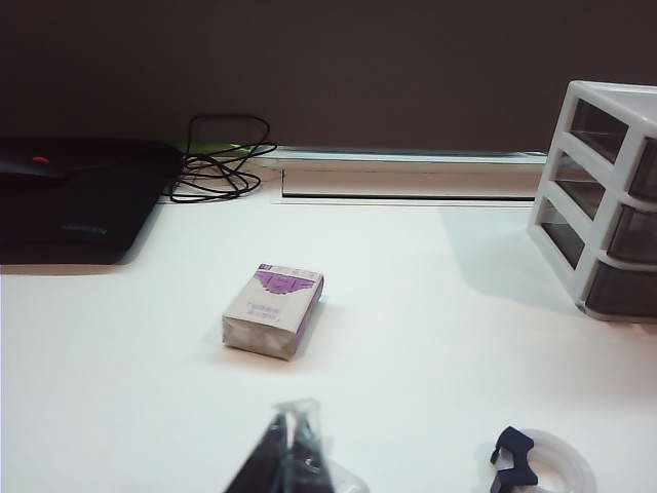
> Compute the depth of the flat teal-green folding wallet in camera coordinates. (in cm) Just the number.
Not found.
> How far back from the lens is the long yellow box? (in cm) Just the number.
Not visible.
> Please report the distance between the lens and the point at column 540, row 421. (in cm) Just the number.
29.5
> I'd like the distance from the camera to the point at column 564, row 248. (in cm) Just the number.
44.2
